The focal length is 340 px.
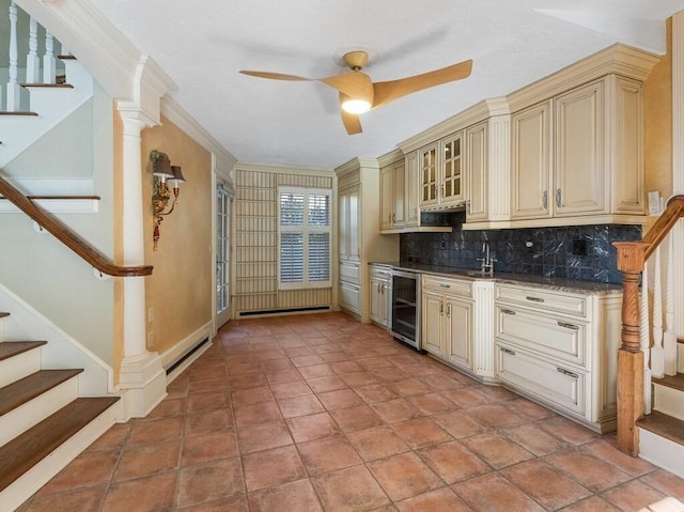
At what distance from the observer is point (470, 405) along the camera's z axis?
2590 millimetres

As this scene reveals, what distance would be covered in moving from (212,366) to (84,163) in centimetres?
210

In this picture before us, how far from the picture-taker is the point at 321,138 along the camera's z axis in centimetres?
412

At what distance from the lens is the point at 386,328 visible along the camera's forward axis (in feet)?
15.7

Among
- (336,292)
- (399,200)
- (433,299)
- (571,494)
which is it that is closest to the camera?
(571,494)

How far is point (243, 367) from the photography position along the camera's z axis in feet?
11.2

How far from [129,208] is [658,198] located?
365 cm

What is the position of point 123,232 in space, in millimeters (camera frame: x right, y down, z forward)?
(-1552, -167, 2418)

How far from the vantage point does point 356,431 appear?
224 centimetres

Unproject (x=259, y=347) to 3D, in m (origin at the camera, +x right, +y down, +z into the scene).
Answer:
(-0.98, 1.09, 4.02)

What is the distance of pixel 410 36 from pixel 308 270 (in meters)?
4.20

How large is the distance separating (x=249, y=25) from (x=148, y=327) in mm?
2293

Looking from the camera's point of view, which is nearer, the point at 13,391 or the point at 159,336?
the point at 13,391

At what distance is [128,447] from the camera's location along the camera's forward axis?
205 centimetres

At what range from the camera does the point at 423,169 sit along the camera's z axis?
161 inches

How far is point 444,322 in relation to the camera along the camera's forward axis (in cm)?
342

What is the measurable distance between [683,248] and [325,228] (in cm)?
457

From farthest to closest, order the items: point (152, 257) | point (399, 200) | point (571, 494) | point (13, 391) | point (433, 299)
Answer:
point (399, 200)
point (433, 299)
point (152, 257)
point (13, 391)
point (571, 494)

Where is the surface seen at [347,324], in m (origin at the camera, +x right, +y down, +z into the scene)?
(0.09, 1.03, 5.14)

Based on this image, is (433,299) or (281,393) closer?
(281,393)

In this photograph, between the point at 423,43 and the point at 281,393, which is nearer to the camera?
the point at 423,43

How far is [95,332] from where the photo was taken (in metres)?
2.34

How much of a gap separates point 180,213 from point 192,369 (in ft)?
5.04
